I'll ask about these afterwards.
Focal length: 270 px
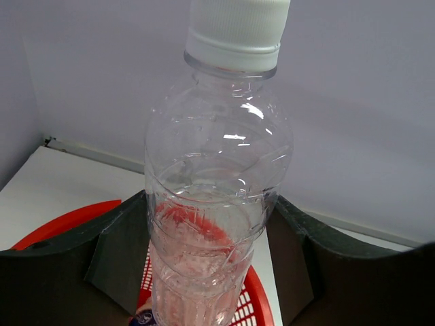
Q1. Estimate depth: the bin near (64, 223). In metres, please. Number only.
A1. 0.258

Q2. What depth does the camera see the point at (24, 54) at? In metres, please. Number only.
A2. 0.459

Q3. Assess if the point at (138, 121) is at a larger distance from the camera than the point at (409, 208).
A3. Nope

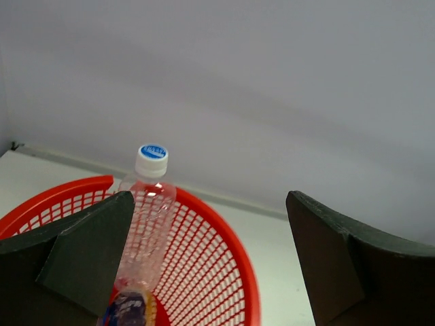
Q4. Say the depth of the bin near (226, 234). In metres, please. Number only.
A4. 0.312

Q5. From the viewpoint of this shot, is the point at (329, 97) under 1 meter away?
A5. Yep

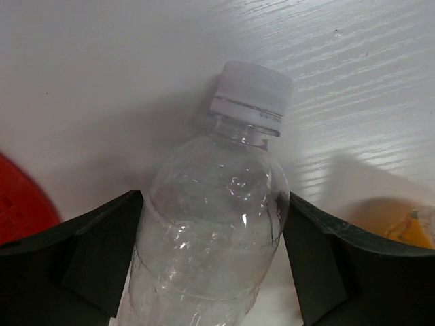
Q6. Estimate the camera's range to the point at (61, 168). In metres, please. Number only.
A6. 0.151

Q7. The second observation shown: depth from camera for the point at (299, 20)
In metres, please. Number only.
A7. 0.450

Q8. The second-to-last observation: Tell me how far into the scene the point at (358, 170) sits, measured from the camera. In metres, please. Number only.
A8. 0.661

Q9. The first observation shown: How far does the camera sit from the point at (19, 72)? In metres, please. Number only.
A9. 0.463

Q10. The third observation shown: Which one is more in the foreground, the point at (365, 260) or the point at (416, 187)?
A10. point at (365, 260)

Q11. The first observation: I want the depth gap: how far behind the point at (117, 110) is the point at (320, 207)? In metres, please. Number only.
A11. 0.146

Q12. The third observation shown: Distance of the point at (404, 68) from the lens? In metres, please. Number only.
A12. 0.119

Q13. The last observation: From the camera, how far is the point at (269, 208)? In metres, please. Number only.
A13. 0.132

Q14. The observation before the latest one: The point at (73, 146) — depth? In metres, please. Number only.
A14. 0.596

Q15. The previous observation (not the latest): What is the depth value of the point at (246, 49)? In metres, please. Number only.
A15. 0.477

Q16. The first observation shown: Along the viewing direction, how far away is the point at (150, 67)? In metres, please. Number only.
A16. 0.456

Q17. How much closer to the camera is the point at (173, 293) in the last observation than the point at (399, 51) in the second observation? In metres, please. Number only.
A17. 0.346

